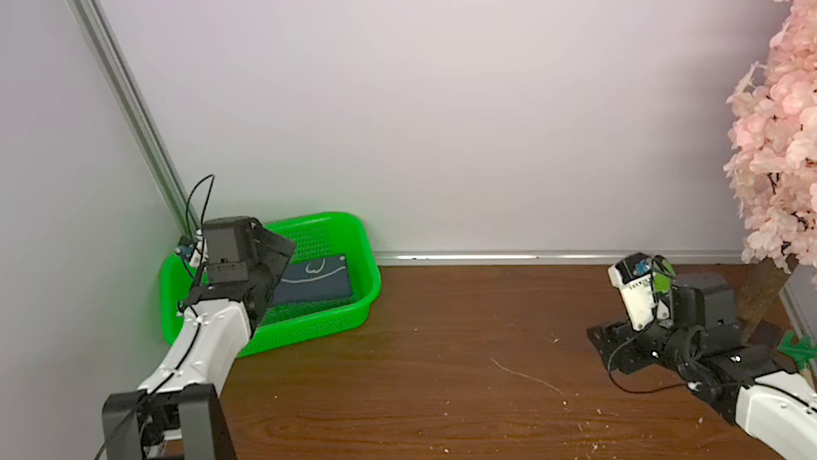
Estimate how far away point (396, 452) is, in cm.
97.1
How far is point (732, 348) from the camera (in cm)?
66.2
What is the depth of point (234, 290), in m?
0.716
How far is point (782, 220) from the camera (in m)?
0.825
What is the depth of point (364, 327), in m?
1.116
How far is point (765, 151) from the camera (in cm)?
77.3
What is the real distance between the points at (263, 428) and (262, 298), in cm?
31.8
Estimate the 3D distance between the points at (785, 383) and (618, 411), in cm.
43.8
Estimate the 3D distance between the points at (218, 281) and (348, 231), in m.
0.461
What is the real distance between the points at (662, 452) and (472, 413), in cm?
30.9
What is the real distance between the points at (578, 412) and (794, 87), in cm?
56.4
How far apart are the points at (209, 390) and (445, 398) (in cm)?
54.8
